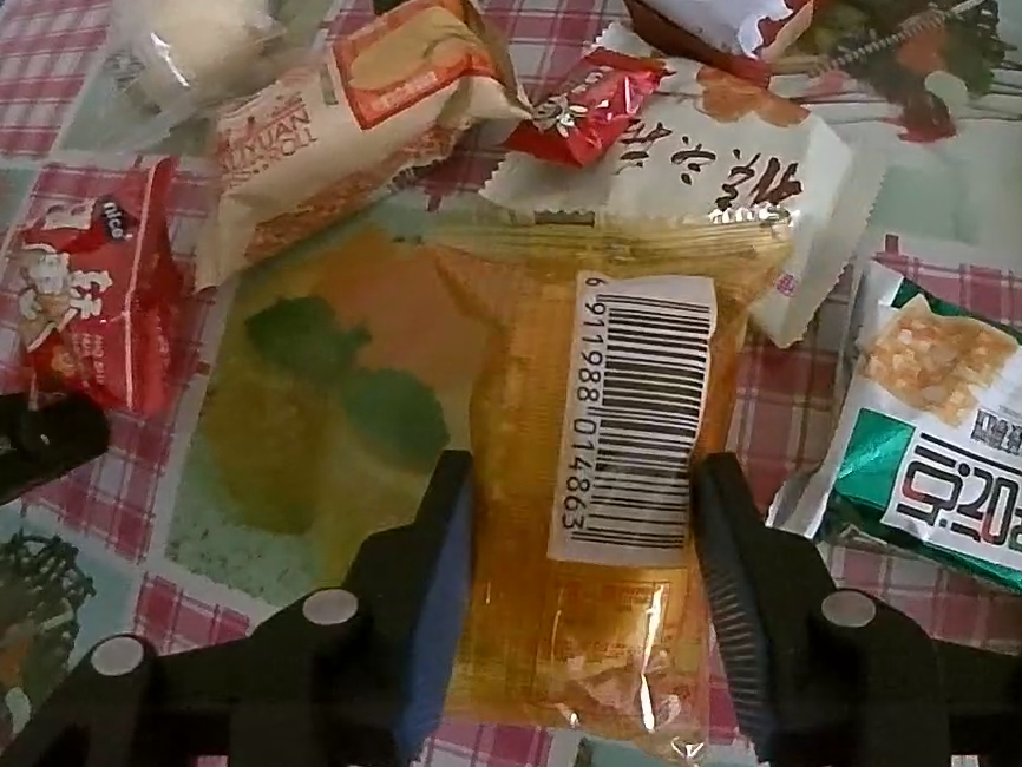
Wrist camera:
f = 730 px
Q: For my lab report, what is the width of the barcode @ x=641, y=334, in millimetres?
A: 21 millimetres, roughly.
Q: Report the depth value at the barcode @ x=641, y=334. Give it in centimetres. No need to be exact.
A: Approximately 12 centimetres.
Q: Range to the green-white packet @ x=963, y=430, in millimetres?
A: About 130 millimetres from the camera.
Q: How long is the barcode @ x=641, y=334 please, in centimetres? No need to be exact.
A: Looks like 5 centimetres.
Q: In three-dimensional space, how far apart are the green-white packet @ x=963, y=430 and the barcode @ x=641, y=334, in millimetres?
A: 72 millimetres or so.
